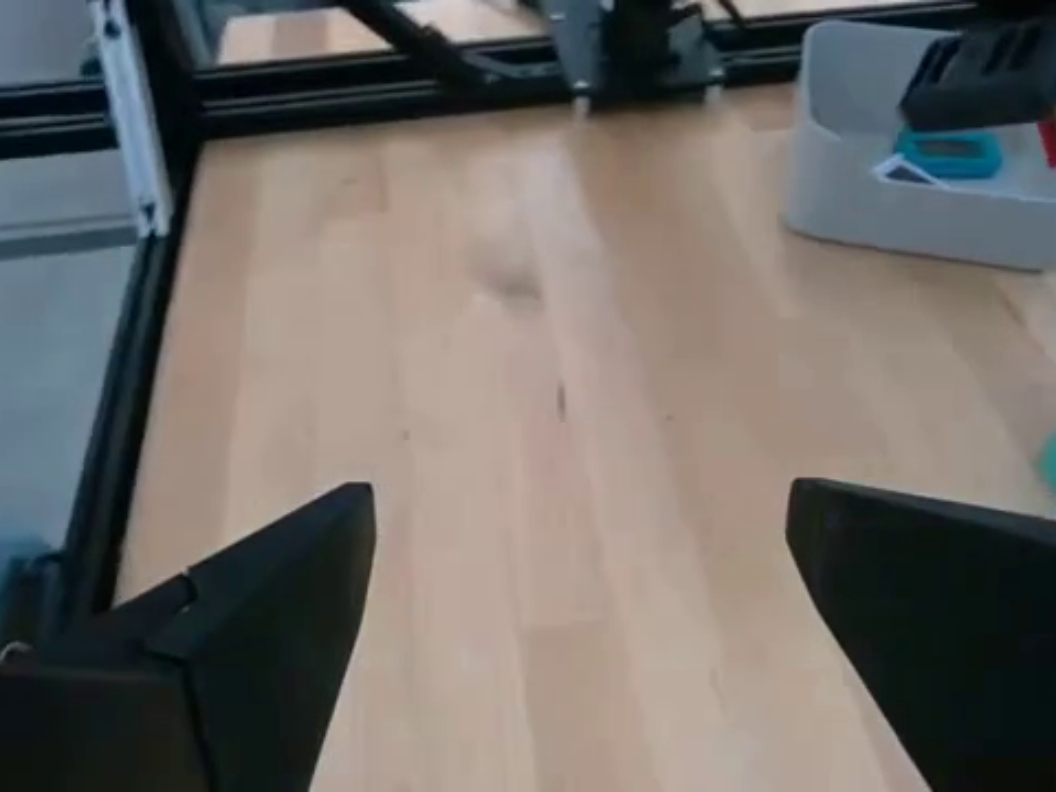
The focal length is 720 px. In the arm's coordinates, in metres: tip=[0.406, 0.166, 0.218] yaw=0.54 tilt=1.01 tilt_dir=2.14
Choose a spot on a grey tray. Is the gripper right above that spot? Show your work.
Grey tray: pixel (966, 210)
Going straight down, the gripper lands at: (572, 775)
Error right in the image: about 0.248 m
Error up in the image: about 0.293 m
Image right, in the arm's axes = (cos(yaw), sin(yaw)) = (cos(0.54), sin(0.54)) = (0.858, 0.514)
Image up, in the arm's axes = (-sin(yaw), cos(yaw)) = (-0.514, 0.858)
Move = error right * image right + error up * image up = 0.248 * (0.858, 0.514) + 0.293 * (-0.514, 0.858) = (0.062, 0.379) m
Target = tip + move = (0.406, 0.166) + (0.062, 0.379) = (0.468, 0.545) m
Length of the move = sqrt(0.062^2 + 0.379^2) = 0.384 m
Lined up (within 0.02 m)? 0.384 >= 0.02, so no
